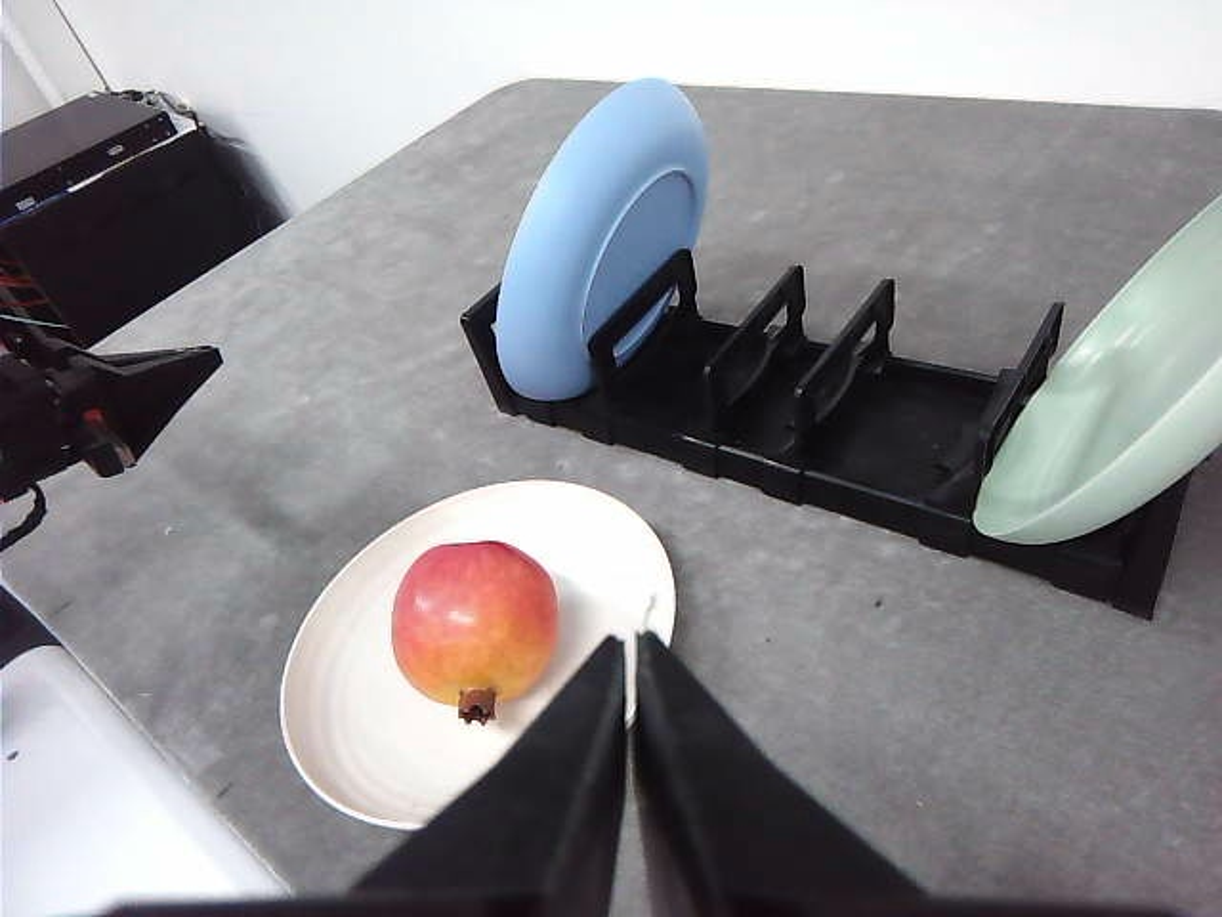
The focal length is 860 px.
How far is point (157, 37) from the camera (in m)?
1.574
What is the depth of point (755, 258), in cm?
66.0
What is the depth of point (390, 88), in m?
1.255
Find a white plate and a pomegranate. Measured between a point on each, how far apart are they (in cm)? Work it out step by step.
White plate: pixel (365, 734), depth ≈ 41.4 cm
Pomegranate: pixel (474, 623), depth ≈ 37.7 cm
Offset in the image plane ≈ 8.3 cm
Depth offset = 41.4 − 37.7 = 3.7 cm
Distance = √(offset in the image plane² + depth offset²) = √(8.3² + 3.7²) = 9.1 cm
